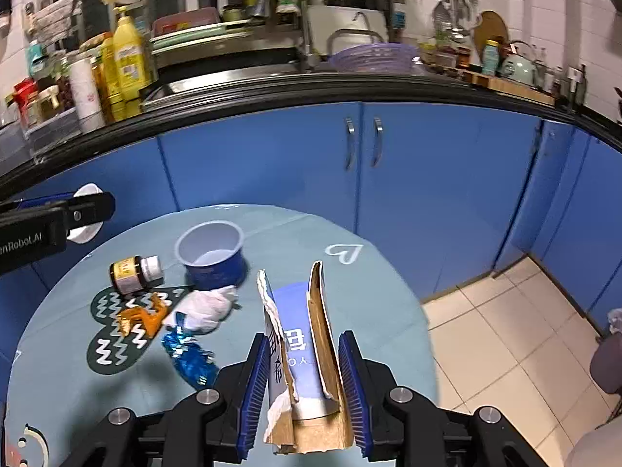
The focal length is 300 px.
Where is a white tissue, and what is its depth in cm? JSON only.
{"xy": [208, 308], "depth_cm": 30.3}
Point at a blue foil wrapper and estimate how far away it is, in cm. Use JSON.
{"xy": [195, 365], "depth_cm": 24.9}
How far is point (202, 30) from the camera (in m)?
0.569
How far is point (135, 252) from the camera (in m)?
0.419
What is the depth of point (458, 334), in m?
0.955
